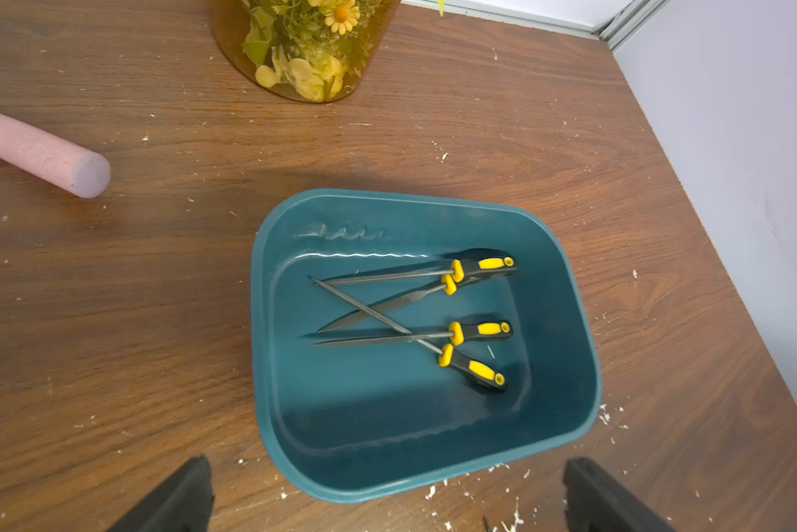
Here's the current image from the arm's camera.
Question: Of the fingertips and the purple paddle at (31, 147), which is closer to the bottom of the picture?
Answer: The fingertips are nearer the bottom of the picture than the purple paddle at (31, 147).

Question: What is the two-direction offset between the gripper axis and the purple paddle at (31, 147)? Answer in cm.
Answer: You'd move 19.5cm left and 5.1cm up.

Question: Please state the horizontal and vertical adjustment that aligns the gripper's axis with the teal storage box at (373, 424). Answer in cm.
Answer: Move 0.7cm left and 12.3cm down.

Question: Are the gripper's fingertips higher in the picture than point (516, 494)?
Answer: Yep.

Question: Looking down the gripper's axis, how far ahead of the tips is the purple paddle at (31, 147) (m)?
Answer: About 0.142m.

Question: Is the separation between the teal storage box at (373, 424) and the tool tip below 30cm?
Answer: yep

